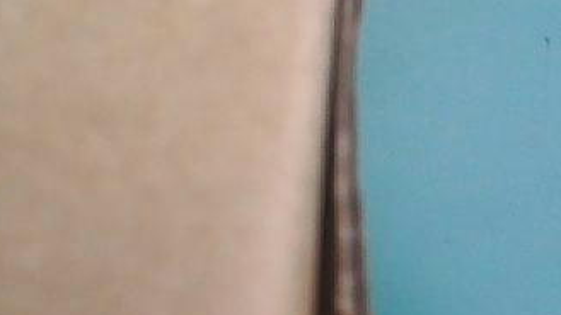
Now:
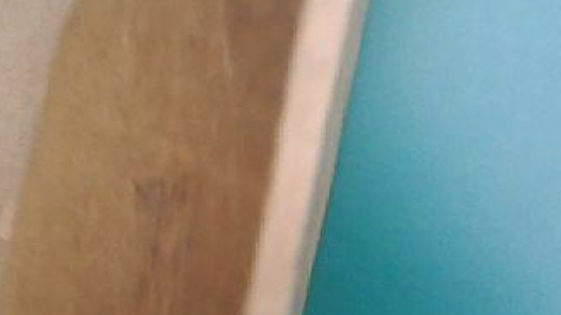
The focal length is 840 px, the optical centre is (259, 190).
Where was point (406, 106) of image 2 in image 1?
[403, 141]
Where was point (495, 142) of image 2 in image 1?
[470, 168]
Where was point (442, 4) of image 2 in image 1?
[430, 64]
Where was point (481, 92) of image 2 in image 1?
[460, 131]
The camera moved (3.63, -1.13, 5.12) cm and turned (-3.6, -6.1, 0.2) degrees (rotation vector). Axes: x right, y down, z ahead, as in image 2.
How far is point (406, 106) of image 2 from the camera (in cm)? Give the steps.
In image 1: (403, 141)
Lens distortion: small
With the camera's turn undone = (403, 141) rotated by (3.6, 6.1, -0.2) degrees = (498, 85)
Disparity in x = 498 - 406 = 92 px
Pixels from centre = 498 - 259 = 239 px
Depth = (focal length * move right - pixels from centre * move ahead) / disparity = (840 * 3.63 - 239 * 5.12) / 92 = (3049.2 - 1223.68) / 92 = 1825.52 / 92 = 19.8 cm
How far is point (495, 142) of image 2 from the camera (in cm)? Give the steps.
In image 1: (470, 168)
Lens distortion: small
With the camera's turn undone = (470, 168) rotated by (3.6, 6.1, -0.2) degrees = (569, 112)
Disparity in x = 569 - 495 = 74 px
Pixels from centre = 569 - 259 = 310 px
Depth = (focal length * move right - pixels from centre * move ahead) / disparity = (840 * 3.63 - 310 * 5.12) / 74 = (3049.2 - 1587.2) / 74 = 1462 / 74 = 19.8 cm
